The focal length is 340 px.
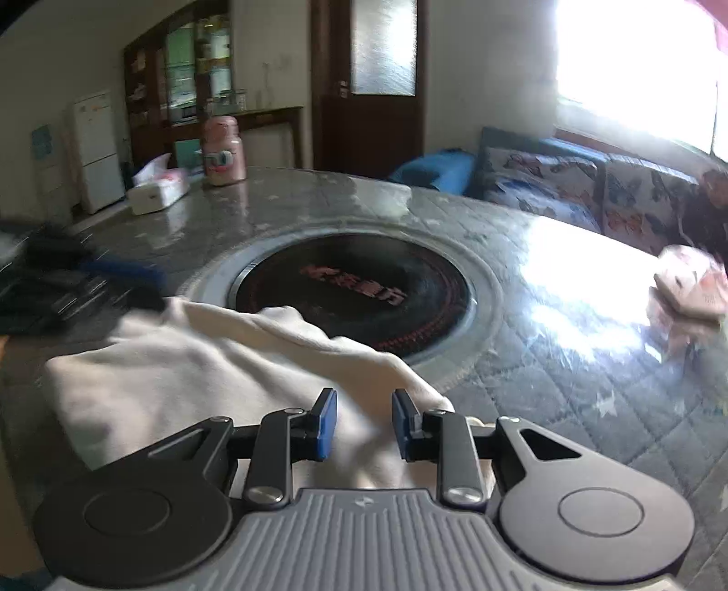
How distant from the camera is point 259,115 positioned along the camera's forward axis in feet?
6.193

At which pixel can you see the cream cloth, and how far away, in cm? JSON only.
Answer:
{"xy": [191, 364], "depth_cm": 19.7}

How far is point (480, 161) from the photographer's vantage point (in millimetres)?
1605

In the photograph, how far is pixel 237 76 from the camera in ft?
7.188

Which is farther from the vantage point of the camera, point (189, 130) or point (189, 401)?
point (189, 130)

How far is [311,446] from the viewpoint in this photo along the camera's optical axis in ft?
0.289

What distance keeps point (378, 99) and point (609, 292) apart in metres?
2.304

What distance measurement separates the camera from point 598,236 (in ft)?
1.480

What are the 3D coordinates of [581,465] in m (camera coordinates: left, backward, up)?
(-0.048, -0.058, -0.034)

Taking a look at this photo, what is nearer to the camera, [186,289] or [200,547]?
[200,547]

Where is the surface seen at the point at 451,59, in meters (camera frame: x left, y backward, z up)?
(-0.510, -1.515, 1.491)

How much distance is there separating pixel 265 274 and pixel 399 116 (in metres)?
2.181

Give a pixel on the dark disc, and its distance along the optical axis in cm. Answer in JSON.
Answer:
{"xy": [360, 291], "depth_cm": 31.5}

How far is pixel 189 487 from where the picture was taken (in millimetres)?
54

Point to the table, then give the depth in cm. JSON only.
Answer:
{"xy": [569, 387], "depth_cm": 21.2}

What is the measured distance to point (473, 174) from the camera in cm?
160.6

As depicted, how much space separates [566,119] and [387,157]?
1.359 m

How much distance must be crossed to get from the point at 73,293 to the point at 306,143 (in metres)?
2.531

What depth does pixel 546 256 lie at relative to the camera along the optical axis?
0.379 m
